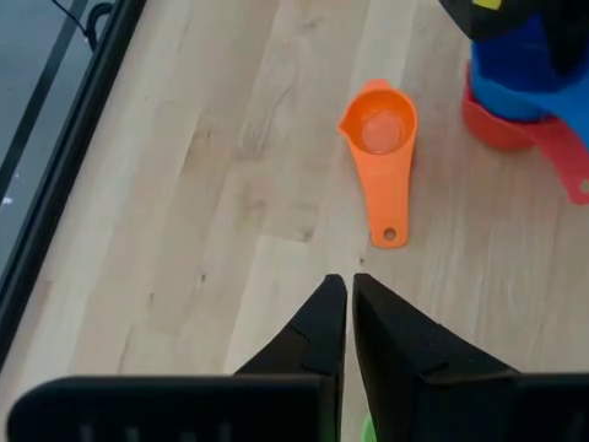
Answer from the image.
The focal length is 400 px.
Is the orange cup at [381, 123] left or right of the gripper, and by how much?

right 1.9 inches

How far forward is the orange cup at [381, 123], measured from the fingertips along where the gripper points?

approx. 10.4 inches

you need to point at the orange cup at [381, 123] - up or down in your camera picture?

up

